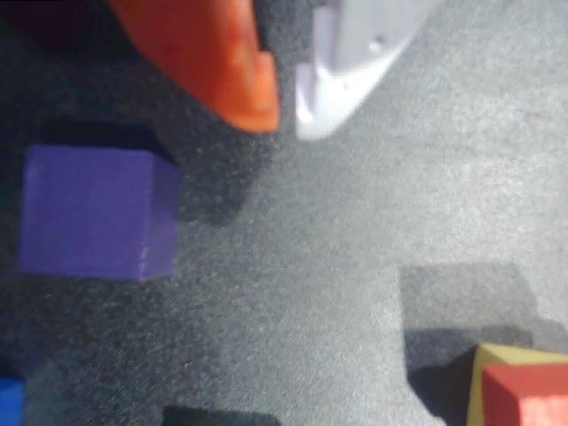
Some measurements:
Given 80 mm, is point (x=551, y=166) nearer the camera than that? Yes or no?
No.
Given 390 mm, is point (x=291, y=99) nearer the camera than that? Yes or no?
Yes.
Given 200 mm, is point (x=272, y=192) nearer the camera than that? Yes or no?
Yes.
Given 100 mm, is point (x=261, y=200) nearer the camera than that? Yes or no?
No.
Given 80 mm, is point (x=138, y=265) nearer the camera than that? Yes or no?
No.
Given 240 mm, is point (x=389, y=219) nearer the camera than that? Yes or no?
Yes.
